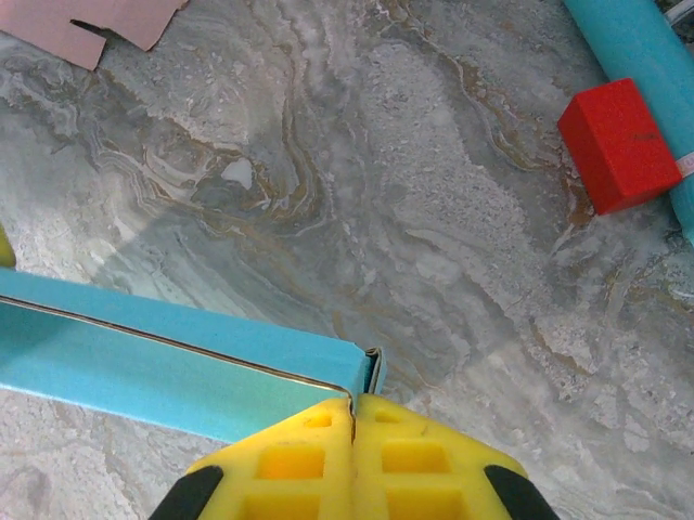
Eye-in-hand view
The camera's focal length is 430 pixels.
**If the robot shifts sideways to the camera's right, does it go toward or away from the red block at (620, 152)?**
Toward

**As a diptych made by cutting this image in two, which panel omits the red block at (620, 152), right or left?**
Left

